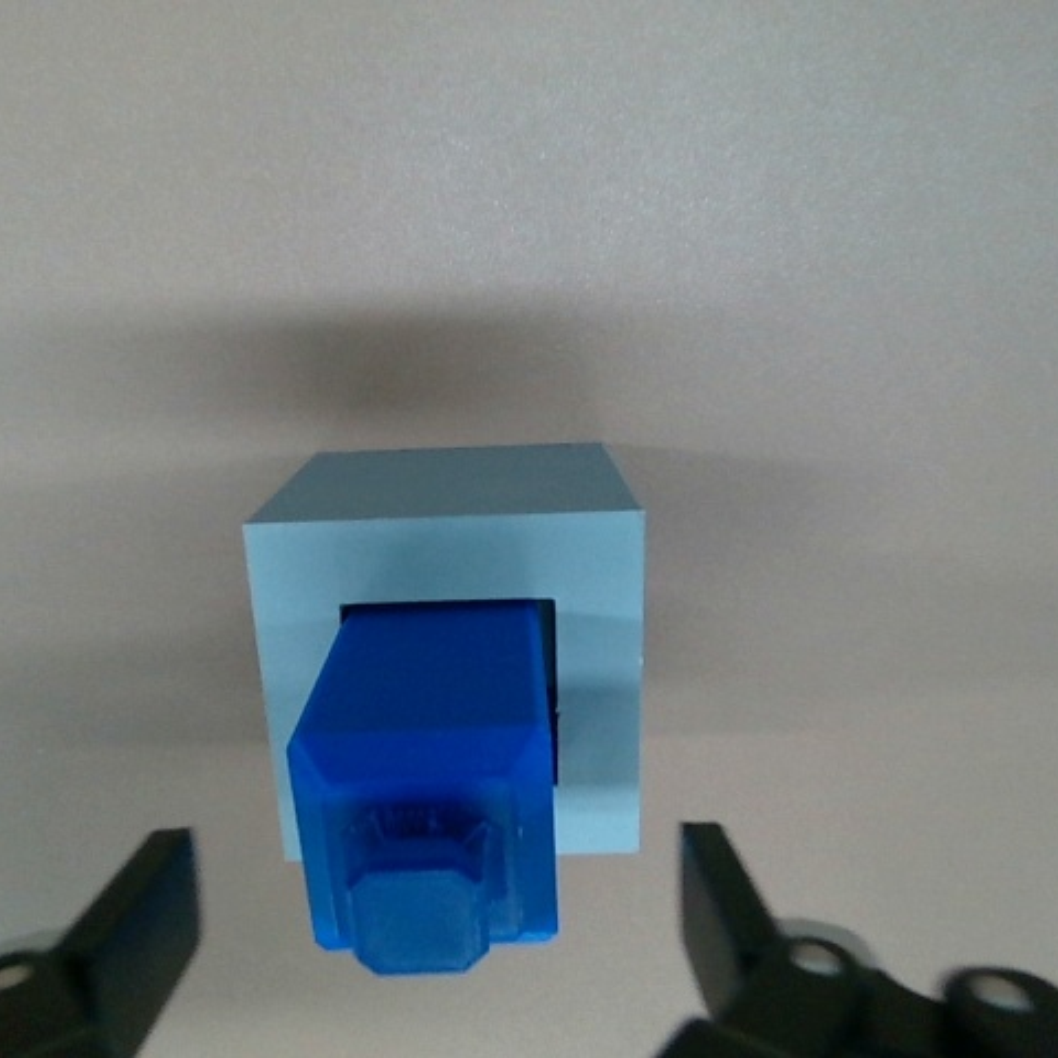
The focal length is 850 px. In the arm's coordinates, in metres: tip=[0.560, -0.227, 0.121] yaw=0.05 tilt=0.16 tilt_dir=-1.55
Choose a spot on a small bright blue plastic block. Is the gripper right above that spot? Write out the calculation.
Small bright blue plastic block: at (426, 772)
Where the gripper would land: (445, 822)
Offset right in the picture ≈ -0.001 m
Offset up in the picture ≈ 0.017 m
Picture right, in the arm's axes = (cos(yaw), sin(yaw)) = (cos(0.05), sin(0.05)) = (0.999, 0.050)
Picture up, in the arm's axes = (-sin(yaw), cos(yaw)) = (-0.050, 0.999)
Move = offset right * picture right + offset up * picture up = -0.001 * (0.999, 0.050) + 0.017 * (-0.050, 0.999) = (-0.002, 0.017) m
Target = tip + move = (0.560, -0.227) + (-0.002, 0.017) = (0.558, -0.210) m
Distance to move = sqrt((-0.002)^2 + 0.017^2) = 0.017 m
Lined up (within 0.02 m)? 0.017 < 0.02, so yes
